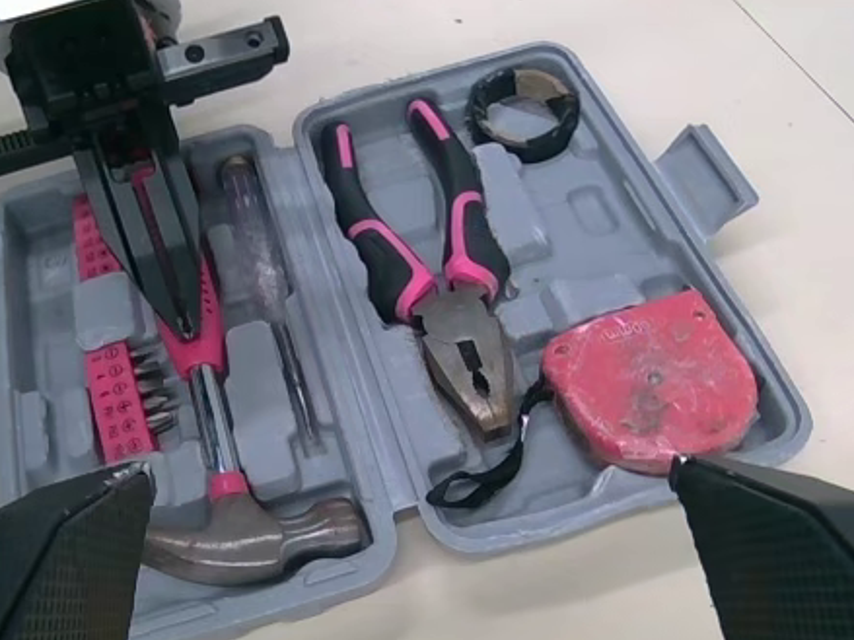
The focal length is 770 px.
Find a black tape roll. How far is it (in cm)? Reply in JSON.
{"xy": [537, 86], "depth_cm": 31.1}
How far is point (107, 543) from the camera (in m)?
0.085
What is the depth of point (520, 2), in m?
0.360
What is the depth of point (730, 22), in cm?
33.9
